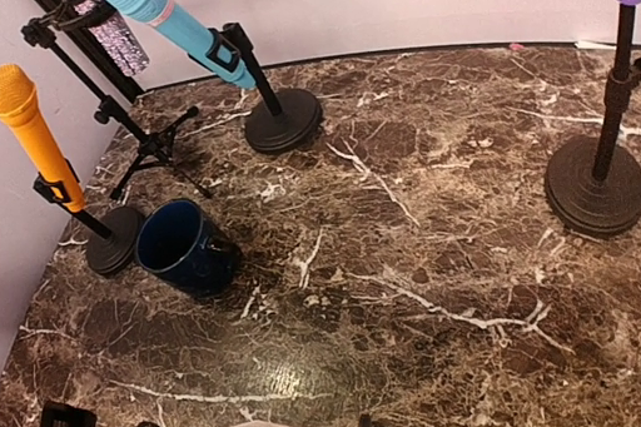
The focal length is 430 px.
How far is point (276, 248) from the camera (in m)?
0.479
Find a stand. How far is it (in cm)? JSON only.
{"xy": [596, 187], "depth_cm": 31.6}
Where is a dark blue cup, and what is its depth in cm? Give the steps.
Position in the image: (207, 266)
Opposite edges: (150, 216), (224, 289)
Size in pixels = √((224 - 150)² + (289 - 216)²) = 104 px
Actual size ≈ 11.6 cm
Depth = focal length × actual size / size in pixels = 430 × 11.6 / 104 = 48.0 cm
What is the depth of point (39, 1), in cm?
66.0
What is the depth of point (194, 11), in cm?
63.3
